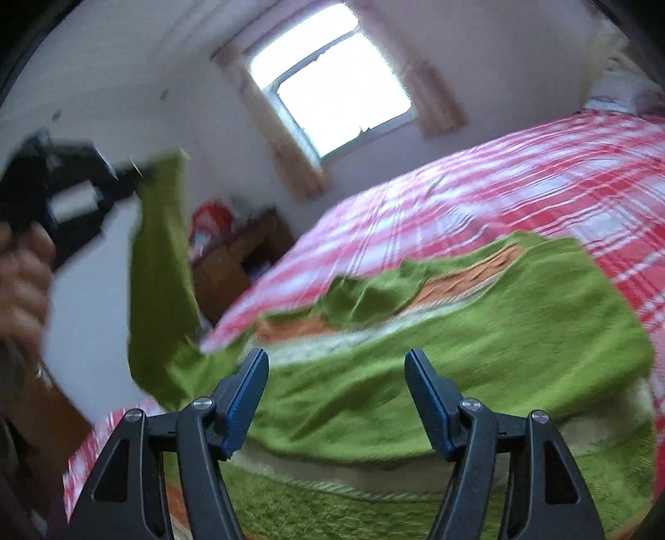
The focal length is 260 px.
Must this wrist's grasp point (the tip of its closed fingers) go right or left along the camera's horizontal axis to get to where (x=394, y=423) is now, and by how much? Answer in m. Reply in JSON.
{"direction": "right", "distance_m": 0.034}

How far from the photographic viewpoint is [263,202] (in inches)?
92.12

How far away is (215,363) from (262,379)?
0.902 feet

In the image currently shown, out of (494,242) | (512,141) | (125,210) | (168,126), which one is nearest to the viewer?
(494,242)

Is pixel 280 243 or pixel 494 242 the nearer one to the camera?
pixel 494 242

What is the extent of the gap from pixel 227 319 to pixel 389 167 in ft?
5.954

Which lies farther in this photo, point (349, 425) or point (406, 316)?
point (406, 316)

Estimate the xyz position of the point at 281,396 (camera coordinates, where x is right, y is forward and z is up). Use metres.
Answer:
(-0.048, 0.214, -0.100)

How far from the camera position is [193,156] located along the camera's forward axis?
7.298 feet

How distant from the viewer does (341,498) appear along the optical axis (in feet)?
0.335

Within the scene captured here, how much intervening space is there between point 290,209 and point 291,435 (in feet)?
7.629

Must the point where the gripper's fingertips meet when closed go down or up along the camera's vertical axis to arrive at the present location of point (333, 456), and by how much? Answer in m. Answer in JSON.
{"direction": "down", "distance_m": 0.066}

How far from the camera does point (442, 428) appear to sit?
0.063 m

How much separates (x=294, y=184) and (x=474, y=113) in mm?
1609

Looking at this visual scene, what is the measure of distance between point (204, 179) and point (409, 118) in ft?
6.919

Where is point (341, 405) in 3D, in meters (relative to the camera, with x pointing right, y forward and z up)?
(0.005, 0.164, -0.083)

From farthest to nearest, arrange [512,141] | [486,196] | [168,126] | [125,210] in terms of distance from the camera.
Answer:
[168,126]
[125,210]
[512,141]
[486,196]

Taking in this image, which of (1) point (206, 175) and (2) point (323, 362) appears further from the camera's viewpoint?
(1) point (206, 175)

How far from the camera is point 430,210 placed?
17.89 inches

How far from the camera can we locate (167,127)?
6.259 ft

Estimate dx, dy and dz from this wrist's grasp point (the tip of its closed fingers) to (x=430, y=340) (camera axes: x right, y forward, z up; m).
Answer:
(0.070, 0.048, -0.004)

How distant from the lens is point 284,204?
2.293 m

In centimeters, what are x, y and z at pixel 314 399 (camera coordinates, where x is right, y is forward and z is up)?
(-1.5, 18.6, -8.9)

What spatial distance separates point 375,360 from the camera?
0.194 m

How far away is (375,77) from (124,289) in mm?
2539

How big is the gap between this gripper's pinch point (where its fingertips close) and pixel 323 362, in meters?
0.105

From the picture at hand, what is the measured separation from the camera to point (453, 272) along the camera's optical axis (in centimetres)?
23.7
